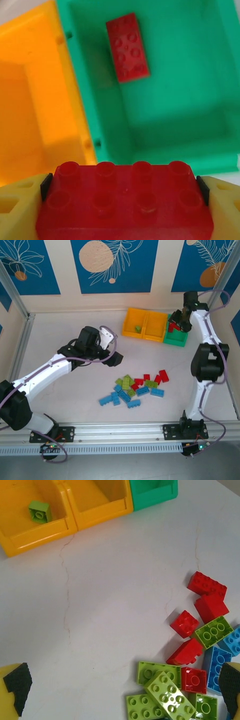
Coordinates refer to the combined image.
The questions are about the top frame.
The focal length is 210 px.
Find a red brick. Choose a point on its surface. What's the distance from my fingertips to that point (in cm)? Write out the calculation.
Where the fingertips would meet: pixel (124, 187), depth ≈ 9.4 cm
Red brick: pixel (128, 47), depth ≈ 21.2 cm
Forward = object depth − fingertip depth = 21.2 − 9.4 = 11.8 cm
Right of the fingertips ≈ 0.5 cm
Down from the fingertips ≈ -10.0 cm
Distance = √(forward² + right² + down²) = √(11.8² + 0.5² + (-10.0)²) = 15.5 cm
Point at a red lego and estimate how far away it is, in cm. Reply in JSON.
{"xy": [125, 205], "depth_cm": 7.1}
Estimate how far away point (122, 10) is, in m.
0.20
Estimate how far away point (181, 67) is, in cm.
21.4
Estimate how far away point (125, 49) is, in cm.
21.3
